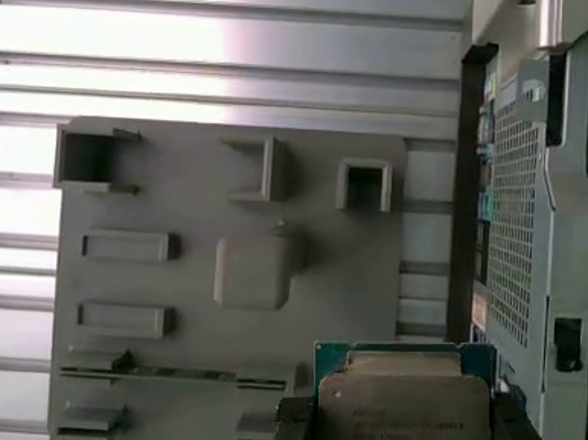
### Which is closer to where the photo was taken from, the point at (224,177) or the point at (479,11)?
point at (479,11)

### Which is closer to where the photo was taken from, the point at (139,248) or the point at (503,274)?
point at (503,274)

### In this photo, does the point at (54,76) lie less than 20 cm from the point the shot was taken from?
no

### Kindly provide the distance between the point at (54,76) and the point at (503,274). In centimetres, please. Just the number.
31.2

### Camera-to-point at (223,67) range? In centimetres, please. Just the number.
39.8

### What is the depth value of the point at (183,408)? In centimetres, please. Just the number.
40.1

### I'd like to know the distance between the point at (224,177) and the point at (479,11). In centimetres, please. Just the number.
18.5

